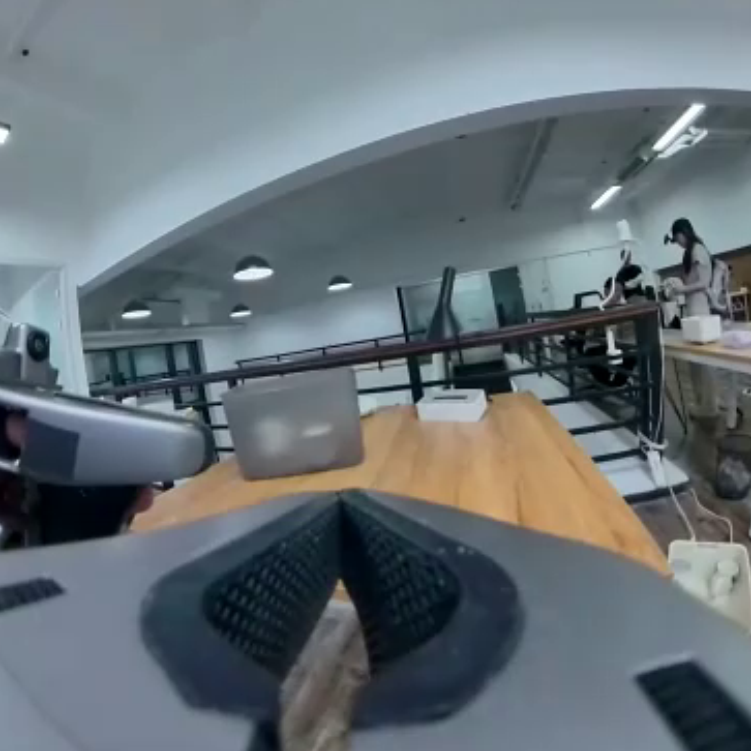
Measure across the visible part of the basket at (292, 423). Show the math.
True span ≈ 32.6 cm
Opposite edges: (231, 433), (358, 415)
Span in the image = √((358 − 231)² + (433 − 415)²) = 128 px
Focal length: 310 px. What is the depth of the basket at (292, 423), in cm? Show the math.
Distance = focal length × true span / span in the image = 310 × 32.6 / 128 = 79.0 cm
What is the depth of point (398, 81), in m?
1.549
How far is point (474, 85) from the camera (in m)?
1.385
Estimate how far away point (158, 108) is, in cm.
227.2
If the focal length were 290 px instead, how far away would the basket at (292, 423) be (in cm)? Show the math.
Distance = focal length × true span / span in the image = 290 × 32.6 / 128 = 73.9 cm
